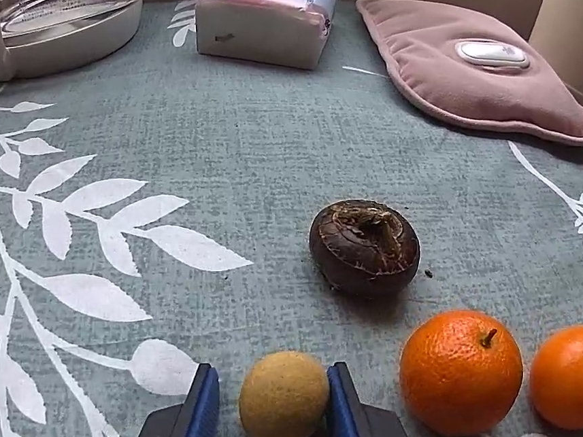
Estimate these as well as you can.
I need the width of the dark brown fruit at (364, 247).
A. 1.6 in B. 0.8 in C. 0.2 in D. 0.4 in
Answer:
A. 1.6 in
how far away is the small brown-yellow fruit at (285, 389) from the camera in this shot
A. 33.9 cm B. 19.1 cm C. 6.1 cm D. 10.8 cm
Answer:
D. 10.8 cm
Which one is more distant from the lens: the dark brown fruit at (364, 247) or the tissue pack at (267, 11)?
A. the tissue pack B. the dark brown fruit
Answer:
A. the tissue pack
